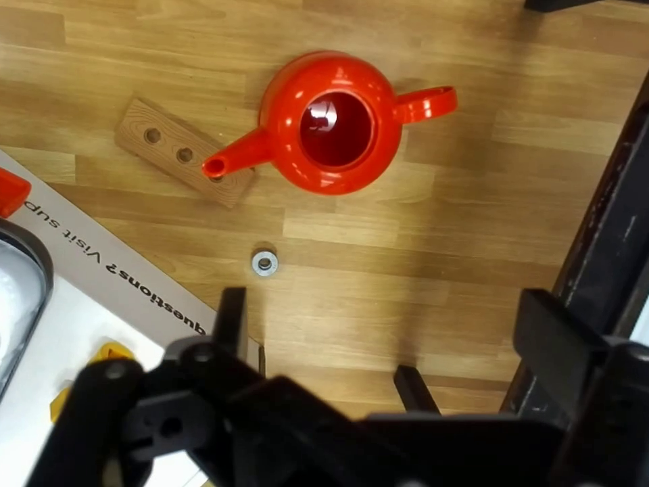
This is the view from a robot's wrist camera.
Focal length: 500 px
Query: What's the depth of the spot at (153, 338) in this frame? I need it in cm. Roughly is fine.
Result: about 36 cm
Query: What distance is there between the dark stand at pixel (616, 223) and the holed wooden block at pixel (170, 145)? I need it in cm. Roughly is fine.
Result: about 32 cm
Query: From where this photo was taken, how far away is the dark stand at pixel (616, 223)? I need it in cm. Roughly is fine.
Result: about 25 cm
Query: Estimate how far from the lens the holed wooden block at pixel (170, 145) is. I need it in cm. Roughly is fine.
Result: about 40 cm
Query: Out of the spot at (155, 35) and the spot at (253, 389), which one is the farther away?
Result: the spot at (155, 35)
